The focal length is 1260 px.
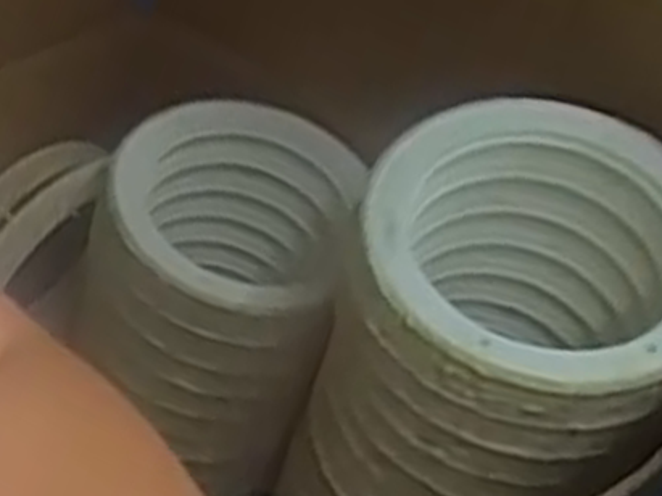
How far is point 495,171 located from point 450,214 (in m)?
0.041

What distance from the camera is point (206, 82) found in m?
1.026

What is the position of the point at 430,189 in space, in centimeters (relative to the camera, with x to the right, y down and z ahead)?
(5.9, -3.4, 77.4)

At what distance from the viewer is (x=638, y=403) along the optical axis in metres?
0.666

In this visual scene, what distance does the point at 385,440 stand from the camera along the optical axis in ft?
2.468

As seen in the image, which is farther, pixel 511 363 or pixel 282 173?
pixel 282 173

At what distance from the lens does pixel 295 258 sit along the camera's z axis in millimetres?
1041

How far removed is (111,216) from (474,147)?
261 millimetres

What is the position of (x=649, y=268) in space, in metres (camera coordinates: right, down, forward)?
(0.190, 0.014, 0.786)

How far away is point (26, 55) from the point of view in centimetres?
93.4

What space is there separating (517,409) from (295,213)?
1.278ft

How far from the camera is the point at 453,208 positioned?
2.630 ft

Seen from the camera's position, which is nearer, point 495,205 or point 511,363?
point 511,363

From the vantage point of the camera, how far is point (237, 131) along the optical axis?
0.961m

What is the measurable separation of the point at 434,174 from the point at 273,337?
0.169 metres

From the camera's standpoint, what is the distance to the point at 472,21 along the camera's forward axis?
861mm

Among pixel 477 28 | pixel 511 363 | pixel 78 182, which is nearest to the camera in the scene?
pixel 511 363

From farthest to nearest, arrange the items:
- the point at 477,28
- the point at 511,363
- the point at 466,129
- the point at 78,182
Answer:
1. the point at 78,182
2. the point at 477,28
3. the point at 466,129
4. the point at 511,363

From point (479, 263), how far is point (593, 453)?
0.188m

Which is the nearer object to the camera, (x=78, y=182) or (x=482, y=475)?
(x=482, y=475)

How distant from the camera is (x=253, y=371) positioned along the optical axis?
2.908ft

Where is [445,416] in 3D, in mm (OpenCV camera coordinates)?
(63, 93, 699)

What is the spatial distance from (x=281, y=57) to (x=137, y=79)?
0.121 m
